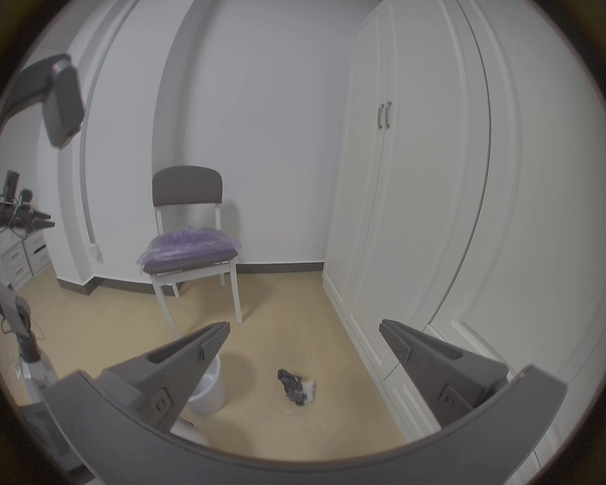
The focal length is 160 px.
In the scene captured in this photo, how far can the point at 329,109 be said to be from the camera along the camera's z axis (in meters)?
0.937

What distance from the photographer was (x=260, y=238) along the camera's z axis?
3.947ft

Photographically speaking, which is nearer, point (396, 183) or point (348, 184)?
point (396, 183)

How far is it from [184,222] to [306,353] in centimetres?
115.0

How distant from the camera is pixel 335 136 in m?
1.027

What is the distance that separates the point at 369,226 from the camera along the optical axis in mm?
657

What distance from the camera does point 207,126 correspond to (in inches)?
32.04

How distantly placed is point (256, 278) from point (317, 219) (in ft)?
2.190

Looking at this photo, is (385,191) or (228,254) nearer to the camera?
(385,191)

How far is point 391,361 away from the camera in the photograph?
469 millimetres

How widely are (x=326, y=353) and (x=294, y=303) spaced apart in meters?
0.394

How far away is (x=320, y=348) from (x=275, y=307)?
38.0cm

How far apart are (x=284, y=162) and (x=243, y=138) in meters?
0.311

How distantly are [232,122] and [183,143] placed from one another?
0.352 metres

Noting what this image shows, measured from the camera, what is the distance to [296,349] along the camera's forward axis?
2.356 ft

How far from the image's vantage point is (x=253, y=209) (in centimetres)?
110.8

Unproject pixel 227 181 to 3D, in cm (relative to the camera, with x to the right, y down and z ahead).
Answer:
(-50.0, -41.2, 99.1)

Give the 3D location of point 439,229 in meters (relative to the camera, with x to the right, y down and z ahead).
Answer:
(0.356, -0.034, 0.347)

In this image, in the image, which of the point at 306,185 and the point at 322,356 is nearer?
the point at 322,356

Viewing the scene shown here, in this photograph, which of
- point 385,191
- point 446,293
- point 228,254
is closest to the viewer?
point 446,293

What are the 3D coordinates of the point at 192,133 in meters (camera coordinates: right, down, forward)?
(-0.715, -0.711, 0.804)

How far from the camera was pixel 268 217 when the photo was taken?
1.156 meters

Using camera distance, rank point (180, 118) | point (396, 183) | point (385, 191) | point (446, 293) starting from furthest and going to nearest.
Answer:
point (180, 118)
point (385, 191)
point (396, 183)
point (446, 293)
